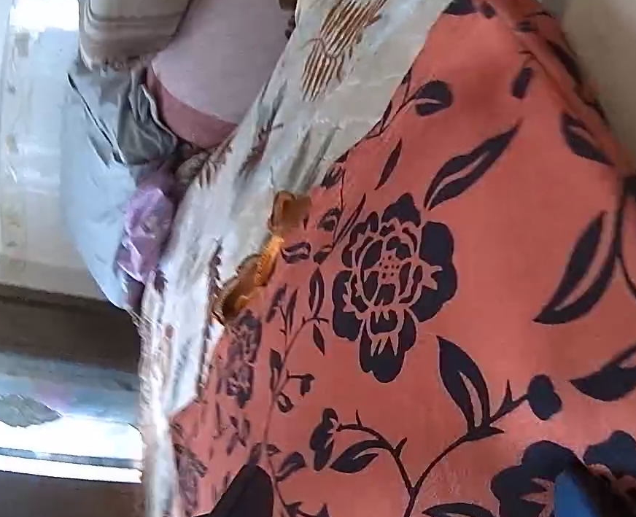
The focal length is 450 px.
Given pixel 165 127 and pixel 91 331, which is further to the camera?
pixel 91 331

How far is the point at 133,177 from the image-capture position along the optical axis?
0.77 m

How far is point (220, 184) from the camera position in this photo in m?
0.65

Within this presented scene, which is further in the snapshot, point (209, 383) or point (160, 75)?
point (160, 75)

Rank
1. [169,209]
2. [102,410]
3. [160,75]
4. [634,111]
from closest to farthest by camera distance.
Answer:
[634,111]
[160,75]
[169,209]
[102,410]

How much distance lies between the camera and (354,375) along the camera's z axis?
6.84 inches

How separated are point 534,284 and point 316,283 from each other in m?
0.13

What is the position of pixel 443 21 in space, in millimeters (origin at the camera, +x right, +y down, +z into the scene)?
(50, -111, 179)

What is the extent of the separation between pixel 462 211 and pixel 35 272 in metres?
1.55

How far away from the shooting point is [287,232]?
0.30m

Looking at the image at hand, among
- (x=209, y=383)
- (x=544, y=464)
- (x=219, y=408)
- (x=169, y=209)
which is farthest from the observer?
(x=169, y=209)

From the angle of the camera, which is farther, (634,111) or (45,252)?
(45,252)

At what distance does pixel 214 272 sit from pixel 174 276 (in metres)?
0.29

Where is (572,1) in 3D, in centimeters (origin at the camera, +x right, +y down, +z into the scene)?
(9.8, -11.7, 14.6)

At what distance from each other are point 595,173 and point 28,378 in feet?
4.81

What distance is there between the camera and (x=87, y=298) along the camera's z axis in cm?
136.6

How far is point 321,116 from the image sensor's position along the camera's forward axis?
359 millimetres

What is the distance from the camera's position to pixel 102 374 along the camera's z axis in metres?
1.27

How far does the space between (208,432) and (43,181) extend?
1.08 meters

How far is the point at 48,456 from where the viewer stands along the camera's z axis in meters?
1.03

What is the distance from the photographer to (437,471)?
11.7 centimetres

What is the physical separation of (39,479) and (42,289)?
605 mm

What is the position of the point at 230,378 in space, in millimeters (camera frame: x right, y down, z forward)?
(-68, 88, 326)
